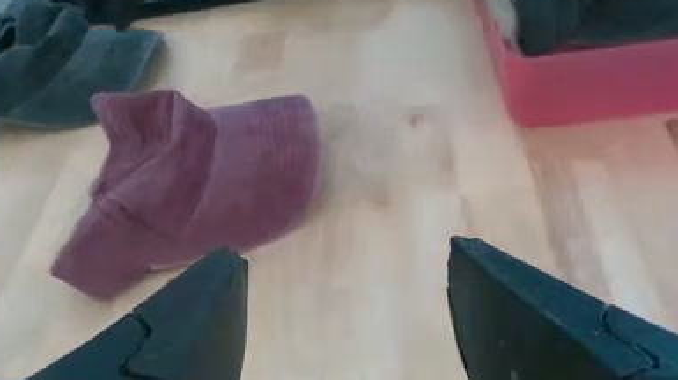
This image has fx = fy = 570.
Taking the gripper as zero, is the central maroon hat's sideways error toward the camera's right or left?
left
If each half of the frame held a separate inventory, which half's inventory, left or right, would be missing the central maroon hat?
right
